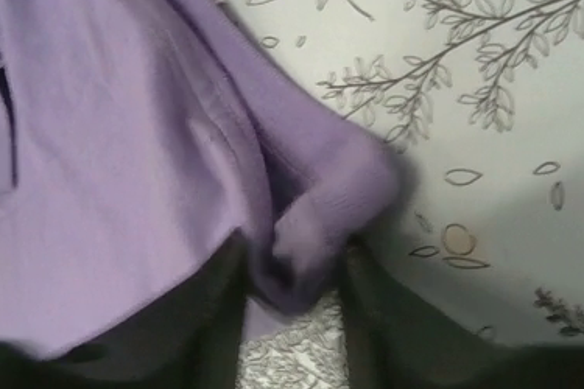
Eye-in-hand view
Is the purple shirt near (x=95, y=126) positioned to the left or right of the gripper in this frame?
Left.

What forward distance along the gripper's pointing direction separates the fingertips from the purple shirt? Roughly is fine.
6 cm.

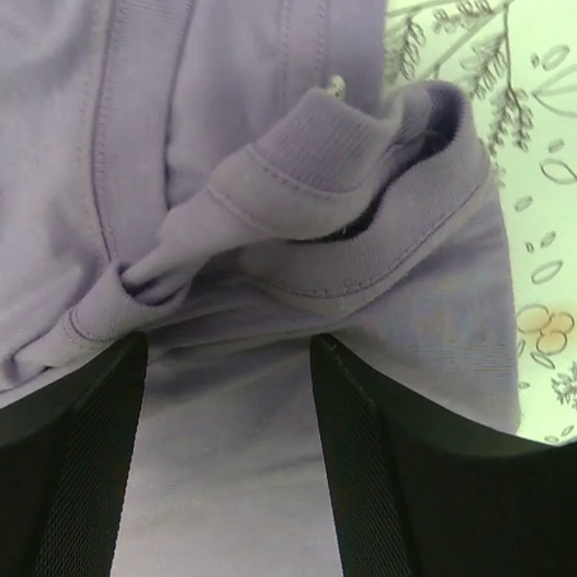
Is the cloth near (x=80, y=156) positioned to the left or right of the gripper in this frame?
Left.

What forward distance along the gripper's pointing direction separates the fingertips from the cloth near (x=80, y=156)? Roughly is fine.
3 cm.

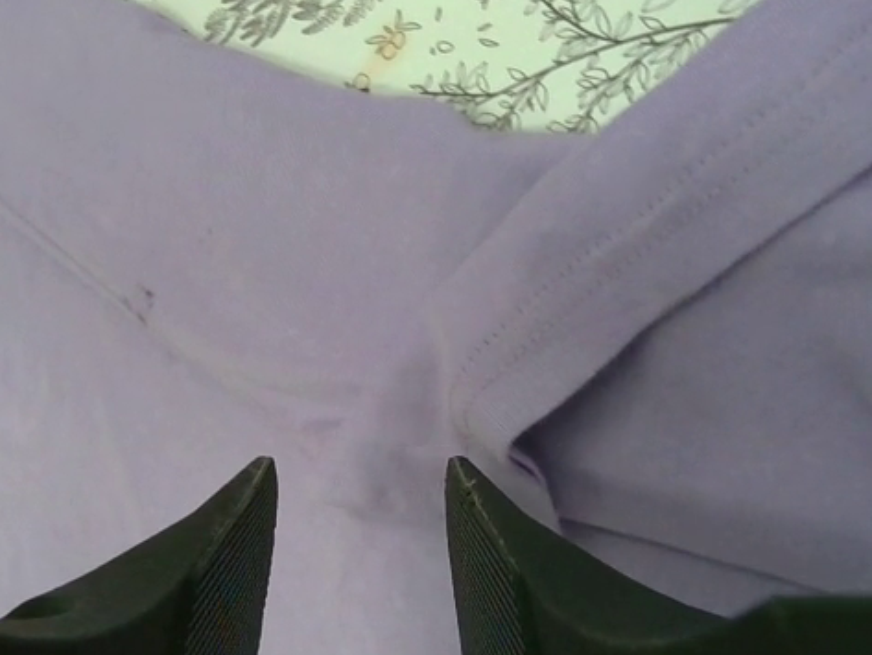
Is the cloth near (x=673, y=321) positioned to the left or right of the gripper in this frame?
Right.

